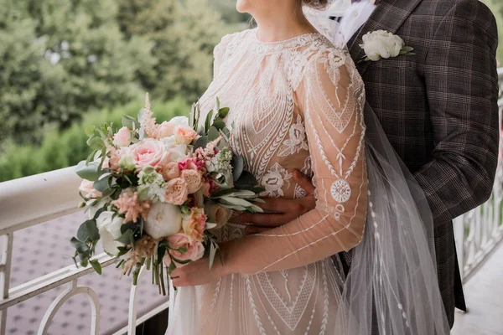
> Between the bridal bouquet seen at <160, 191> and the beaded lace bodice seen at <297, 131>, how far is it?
0.30m
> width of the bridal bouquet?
0.31m
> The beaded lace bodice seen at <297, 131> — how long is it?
0.41m
